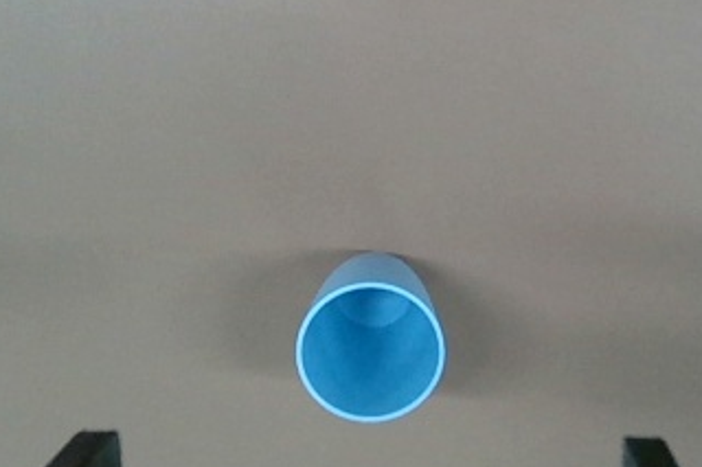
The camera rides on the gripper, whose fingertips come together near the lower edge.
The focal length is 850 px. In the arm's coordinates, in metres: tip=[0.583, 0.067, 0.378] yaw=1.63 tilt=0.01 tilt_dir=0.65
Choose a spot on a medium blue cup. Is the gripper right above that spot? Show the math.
Medium blue cup: pixel (371, 347)
Spot straight below the gripper: (410, 170)
Gap right in the picture ≈ -0.025 m
Gap up in the picture ≈ -0.107 m
Picture right, in the arm's axes = (cos(yaw), sin(yaw)) = (cos(1.63), sin(1.63)) = (-0.059, 0.998)
Picture up, in the arm's axes = (-sin(yaw), cos(yaw)) = (-0.998, -0.059)
Move = gap right * picture right + gap up * picture up = -0.025 * (-0.059, 0.998) + (-0.107) * (-0.998, -0.059) = (0.108, -0.019) m
Target = tip + move = (0.583, 0.067) + (0.108, -0.019) = (0.691, 0.048) m
Distance to move = sqrt(0.108^2 + (-0.019)^2) = 0.110 m
Lined up (within 0.02 m)? 0.110 >= 0.02, so no
